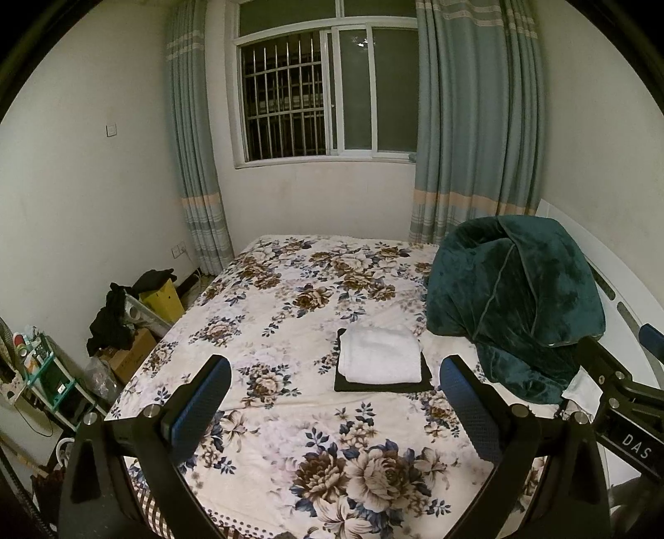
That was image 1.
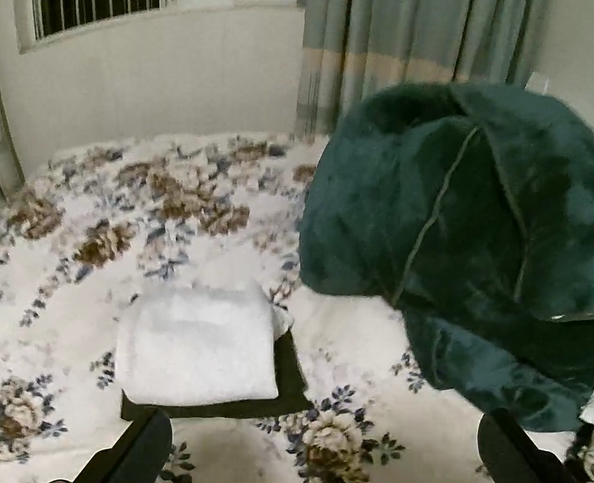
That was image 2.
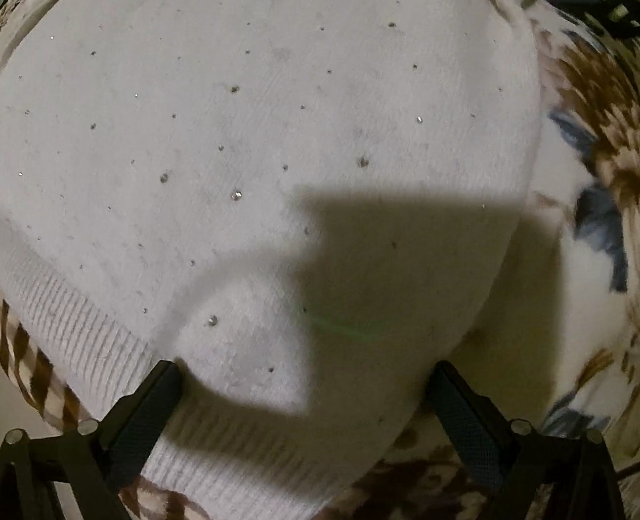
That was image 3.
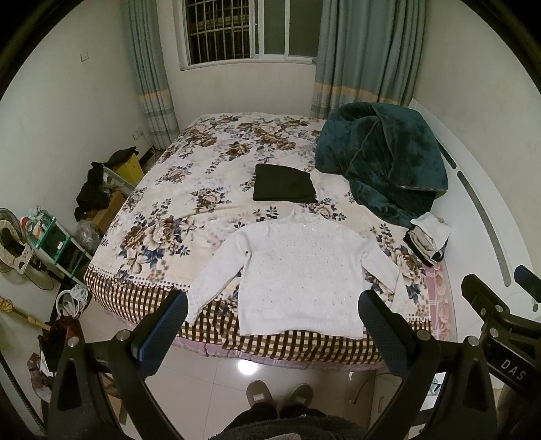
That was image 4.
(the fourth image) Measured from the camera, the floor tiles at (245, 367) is 0.962 meters away.
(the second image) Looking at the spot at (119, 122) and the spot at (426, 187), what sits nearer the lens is the spot at (426, 187).
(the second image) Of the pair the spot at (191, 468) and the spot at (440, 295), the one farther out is the spot at (440, 295).
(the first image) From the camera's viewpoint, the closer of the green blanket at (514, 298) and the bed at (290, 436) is the bed.
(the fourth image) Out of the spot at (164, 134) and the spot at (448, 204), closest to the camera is the spot at (448, 204).
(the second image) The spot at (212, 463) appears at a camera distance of 0.461 meters.
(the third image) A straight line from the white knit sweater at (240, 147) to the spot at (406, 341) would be 0.091 meters long.
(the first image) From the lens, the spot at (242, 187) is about 1.863 meters away.
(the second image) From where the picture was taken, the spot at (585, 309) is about 0.562 meters away.
